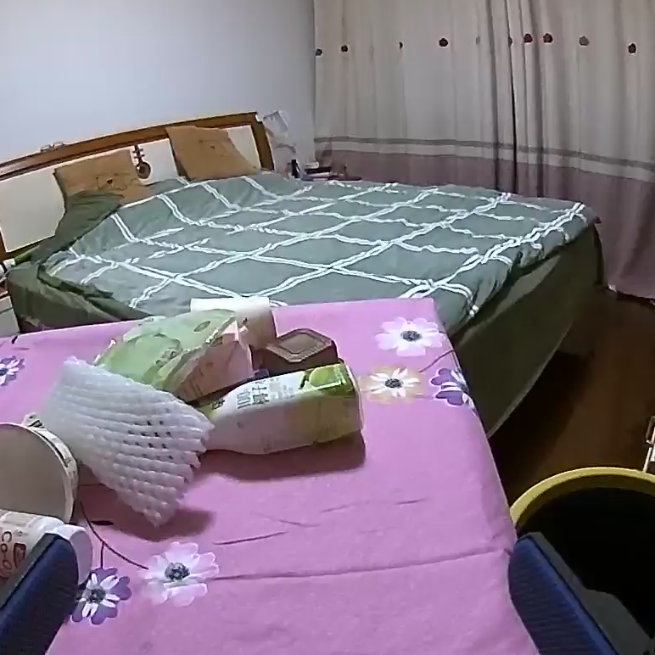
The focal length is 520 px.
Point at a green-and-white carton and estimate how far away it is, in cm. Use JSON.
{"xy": [297, 412], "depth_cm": 39.4}
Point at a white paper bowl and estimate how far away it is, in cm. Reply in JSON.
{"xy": [21, 472], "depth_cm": 33.3}
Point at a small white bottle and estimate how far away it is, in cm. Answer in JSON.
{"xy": [13, 537], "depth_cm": 29.1}
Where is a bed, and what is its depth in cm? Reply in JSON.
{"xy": [314, 238], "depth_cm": 170.7}
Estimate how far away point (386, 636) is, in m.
0.26
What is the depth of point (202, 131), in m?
2.66
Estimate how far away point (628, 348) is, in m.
2.07
